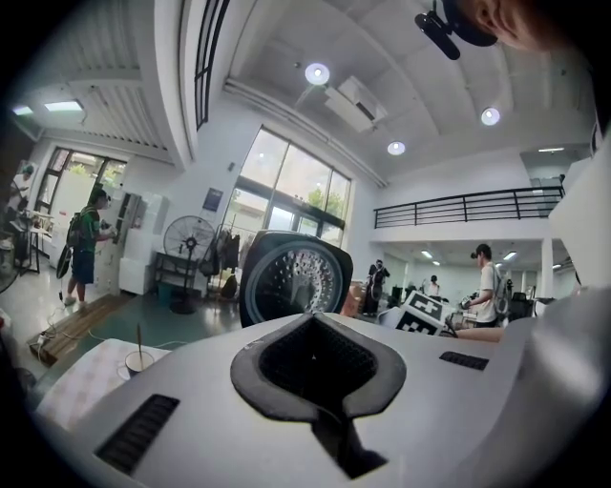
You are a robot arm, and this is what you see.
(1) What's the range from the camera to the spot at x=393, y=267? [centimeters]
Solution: 641.3 centimeters
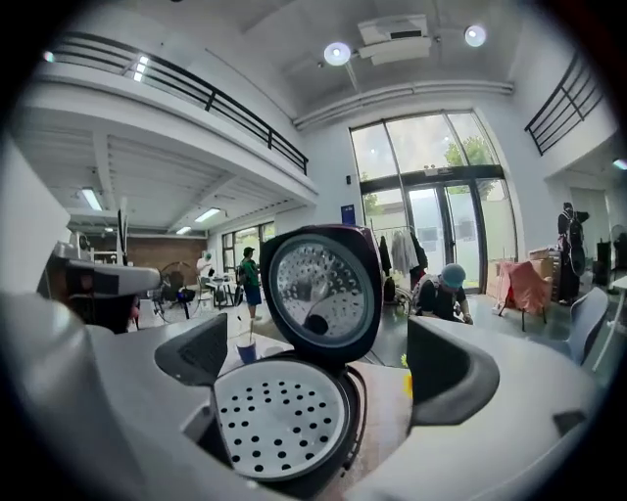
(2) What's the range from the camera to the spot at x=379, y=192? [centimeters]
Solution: 314.0 centimeters
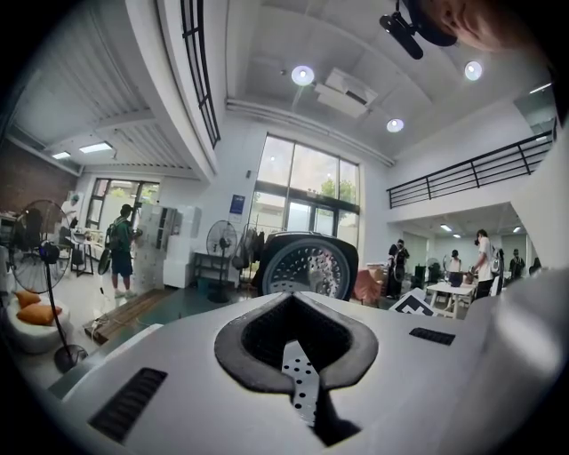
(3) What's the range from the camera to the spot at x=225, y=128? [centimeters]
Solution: 316.2 centimeters
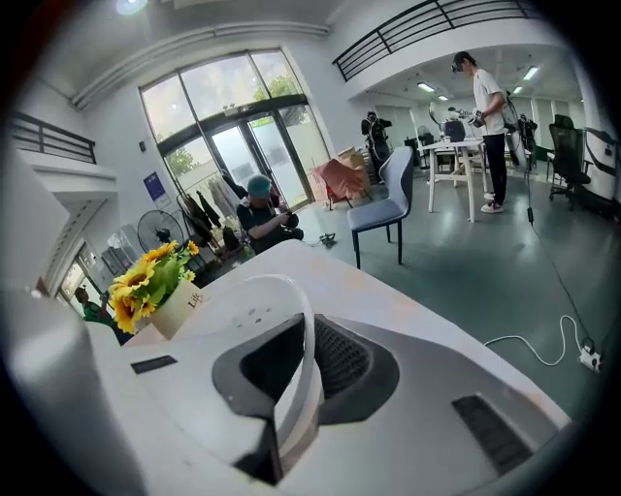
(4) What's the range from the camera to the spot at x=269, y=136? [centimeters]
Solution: 282.3 centimeters
